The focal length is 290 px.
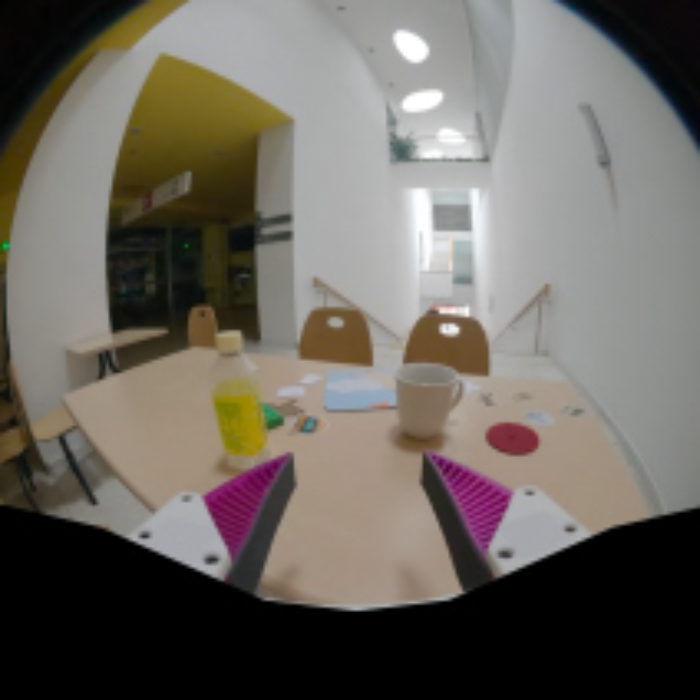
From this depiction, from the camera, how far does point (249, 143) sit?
135.67 inches

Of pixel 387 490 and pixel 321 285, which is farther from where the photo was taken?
pixel 321 285

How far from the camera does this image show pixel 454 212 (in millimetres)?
7582

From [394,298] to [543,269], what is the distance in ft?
13.642

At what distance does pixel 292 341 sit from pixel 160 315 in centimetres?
643.6

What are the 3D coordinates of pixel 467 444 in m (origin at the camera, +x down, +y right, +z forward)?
(0.138, 0.170, 0.383)

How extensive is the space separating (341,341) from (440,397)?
38.67 inches

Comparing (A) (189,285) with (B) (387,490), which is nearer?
(B) (387,490)

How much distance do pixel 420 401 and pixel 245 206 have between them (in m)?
8.906

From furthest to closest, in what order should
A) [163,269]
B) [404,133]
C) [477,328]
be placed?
[163,269] → [404,133] → [477,328]

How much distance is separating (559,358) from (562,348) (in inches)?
6.34

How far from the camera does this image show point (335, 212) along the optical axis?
4321 mm

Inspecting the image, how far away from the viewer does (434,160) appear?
6.340 m

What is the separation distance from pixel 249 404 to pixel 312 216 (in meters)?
4.022

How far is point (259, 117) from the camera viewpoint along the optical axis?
2.661m

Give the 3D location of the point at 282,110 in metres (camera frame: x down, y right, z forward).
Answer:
(-3.101, -0.905, 2.674)

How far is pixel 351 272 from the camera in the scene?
5.065m

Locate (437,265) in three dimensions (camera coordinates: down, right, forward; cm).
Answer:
(-253.6, 262.1, 817.4)

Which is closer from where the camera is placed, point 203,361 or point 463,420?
point 463,420

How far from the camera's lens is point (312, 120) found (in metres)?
3.277

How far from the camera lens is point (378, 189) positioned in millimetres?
5803

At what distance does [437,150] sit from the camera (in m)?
6.290

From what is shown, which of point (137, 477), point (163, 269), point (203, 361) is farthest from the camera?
point (163, 269)
